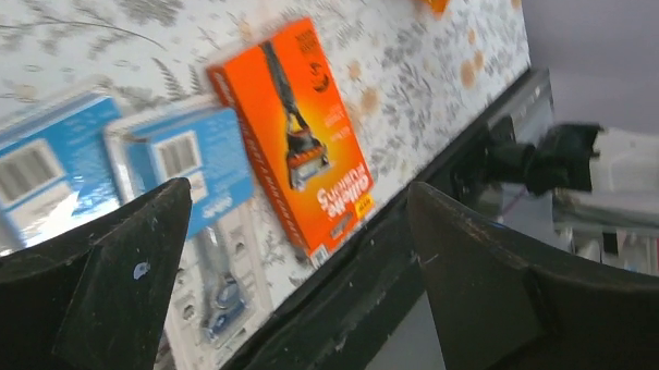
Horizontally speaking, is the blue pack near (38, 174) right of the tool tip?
No.

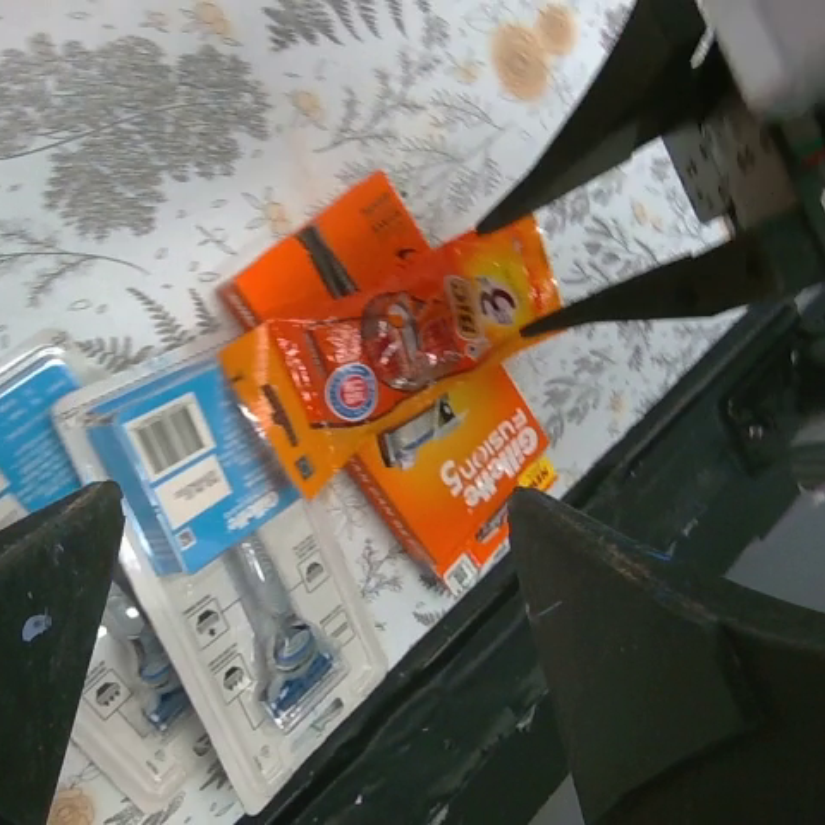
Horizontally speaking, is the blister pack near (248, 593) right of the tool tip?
No.

